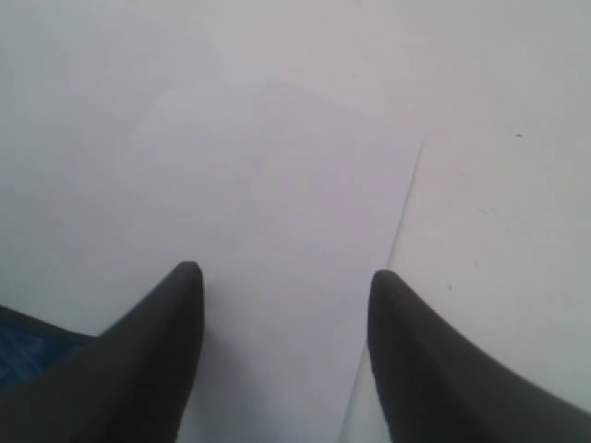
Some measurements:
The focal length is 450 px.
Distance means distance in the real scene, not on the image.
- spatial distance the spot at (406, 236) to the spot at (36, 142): 4.7 inches
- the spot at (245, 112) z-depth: 6.0 inches
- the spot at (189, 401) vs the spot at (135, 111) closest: The spot at (189, 401)
